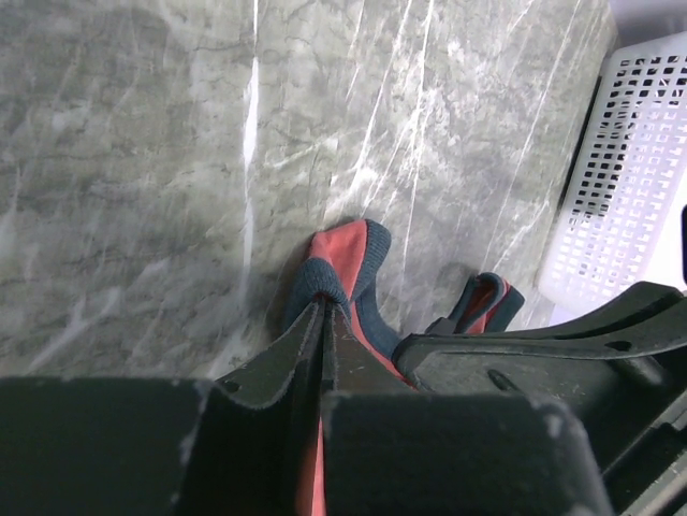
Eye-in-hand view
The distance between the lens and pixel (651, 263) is 40.1cm.
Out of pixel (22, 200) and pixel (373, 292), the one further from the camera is pixel (373, 292).
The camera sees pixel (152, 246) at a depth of 11.9cm.
